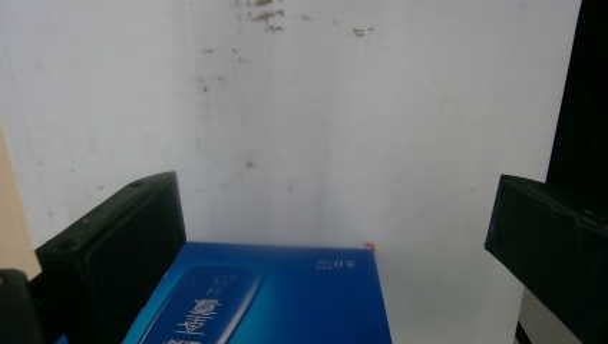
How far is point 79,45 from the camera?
27.2 centimetres

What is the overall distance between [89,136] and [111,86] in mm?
55

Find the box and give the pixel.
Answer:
(287, 301)

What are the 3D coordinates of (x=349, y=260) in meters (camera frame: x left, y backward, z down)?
(-0.040, -0.277, 0.078)

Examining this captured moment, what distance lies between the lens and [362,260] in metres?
0.28

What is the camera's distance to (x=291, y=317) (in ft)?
0.68

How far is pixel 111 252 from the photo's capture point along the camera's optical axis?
63 mm

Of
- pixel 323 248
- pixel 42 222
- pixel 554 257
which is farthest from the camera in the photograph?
pixel 42 222

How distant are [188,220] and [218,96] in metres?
0.12

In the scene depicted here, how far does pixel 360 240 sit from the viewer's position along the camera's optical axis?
0.971ft

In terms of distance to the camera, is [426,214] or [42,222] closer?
[426,214]

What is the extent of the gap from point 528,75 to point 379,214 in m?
0.17

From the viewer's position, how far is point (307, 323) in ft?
0.66

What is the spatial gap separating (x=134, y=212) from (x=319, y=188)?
221mm

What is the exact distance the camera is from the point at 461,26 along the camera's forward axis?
0.24 metres

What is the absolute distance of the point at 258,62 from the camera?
26.2 centimetres

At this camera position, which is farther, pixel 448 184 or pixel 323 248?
pixel 323 248

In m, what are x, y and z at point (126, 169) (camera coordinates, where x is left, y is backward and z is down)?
(0.171, -0.299, -0.002)
